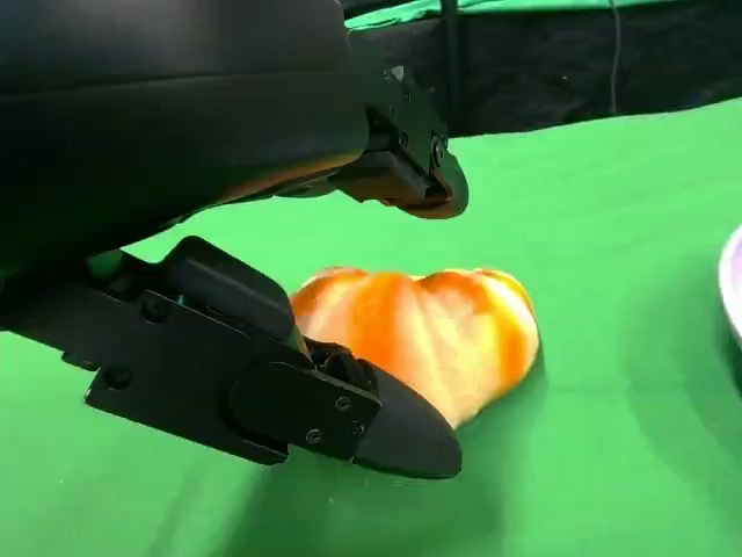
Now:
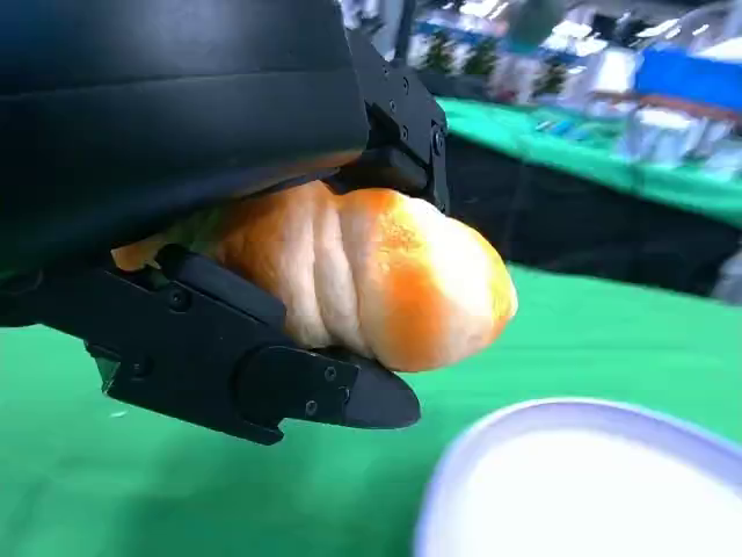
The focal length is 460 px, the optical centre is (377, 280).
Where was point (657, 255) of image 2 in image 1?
out of view
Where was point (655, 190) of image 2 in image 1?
out of view
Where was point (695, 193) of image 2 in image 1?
out of view
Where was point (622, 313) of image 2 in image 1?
out of view
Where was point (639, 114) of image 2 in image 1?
out of view
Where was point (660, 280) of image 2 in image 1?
out of view
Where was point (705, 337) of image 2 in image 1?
out of view
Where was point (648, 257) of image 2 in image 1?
out of view
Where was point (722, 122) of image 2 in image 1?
out of view
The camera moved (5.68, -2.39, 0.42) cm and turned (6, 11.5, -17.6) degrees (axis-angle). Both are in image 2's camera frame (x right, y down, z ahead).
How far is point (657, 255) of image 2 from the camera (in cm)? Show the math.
Match in image 1: out of view, so can't triangulate
Estimated depth ≈ 77.8 cm
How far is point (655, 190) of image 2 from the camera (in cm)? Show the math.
Match in image 1: out of view, so can't triangulate
Estimated depth ≈ 73.8 cm
